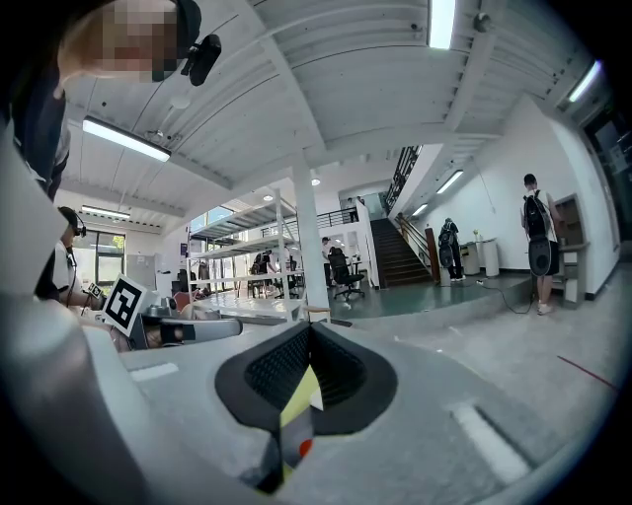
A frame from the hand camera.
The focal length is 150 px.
I want to know how far the spot at <406, 335> is from the camera. No need to be exact.
5 ft

Who's farther from the camera here, the spot at <258, 118> or the spot at <235, 305>?
the spot at <235, 305>

Which is nearer in depth, the spot at <421, 292> or the spot at <338, 126>?
the spot at <338, 126>

